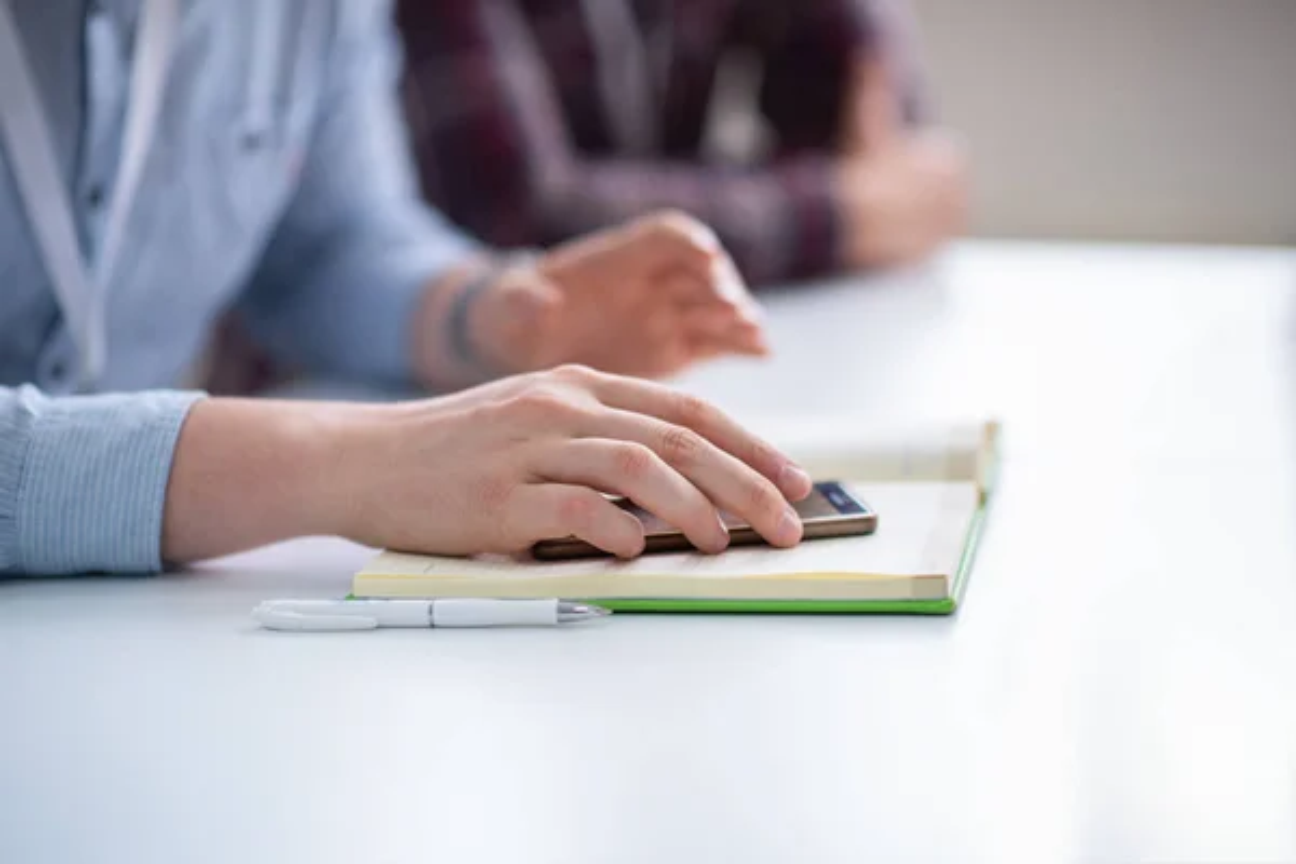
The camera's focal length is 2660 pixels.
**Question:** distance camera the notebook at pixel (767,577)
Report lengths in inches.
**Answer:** Roughly 39.9 inches

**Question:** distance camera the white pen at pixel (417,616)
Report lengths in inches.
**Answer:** Roughly 39.9 inches

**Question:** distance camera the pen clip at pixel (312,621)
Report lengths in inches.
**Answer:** Roughly 40.0 inches

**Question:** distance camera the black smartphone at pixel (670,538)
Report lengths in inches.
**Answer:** Roughly 41.3 inches

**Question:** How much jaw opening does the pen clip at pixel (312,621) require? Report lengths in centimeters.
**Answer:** Roughly 0.6 centimeters

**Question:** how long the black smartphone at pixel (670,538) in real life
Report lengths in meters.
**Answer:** Roughly 0.138 meters

